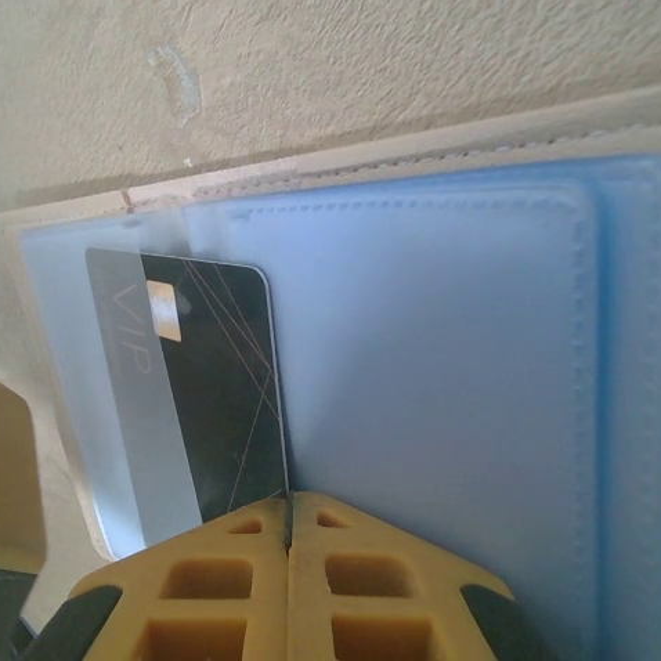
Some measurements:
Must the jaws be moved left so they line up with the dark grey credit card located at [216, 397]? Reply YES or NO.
YES.

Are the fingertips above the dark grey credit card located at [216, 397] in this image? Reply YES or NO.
NO.

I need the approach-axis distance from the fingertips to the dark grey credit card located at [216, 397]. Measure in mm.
16 mm.

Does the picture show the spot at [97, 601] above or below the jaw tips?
Below.

